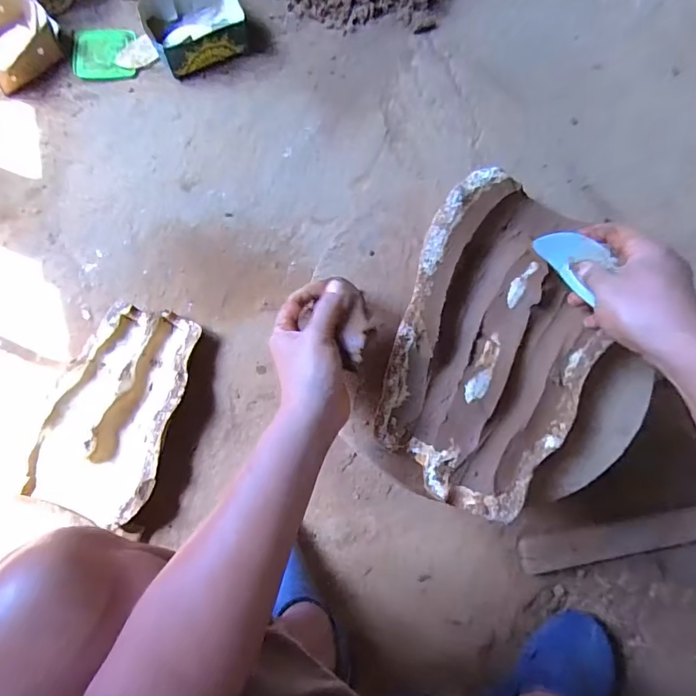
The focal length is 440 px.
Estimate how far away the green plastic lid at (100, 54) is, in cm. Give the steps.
Edge pixels: (72, 71), (137, 71)
Actual size ≈ 14.2 cm
Size in the image = 137 - 72 = 65 px
Depth = focal length · actual size / size in the image = 440 · 14.2 / 65 = 96.1 cm
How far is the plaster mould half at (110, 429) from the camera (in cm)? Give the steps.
Edge pixels: (172, 312), (89, 522)
Actual size ≈ 38.3 cm
Size in the image = √((172 - 89)² + (522 - 312)²) = 226 px
Depth = focal length · actual size / size in the image = 440 · 38.3 / 226 = 74.6 cm
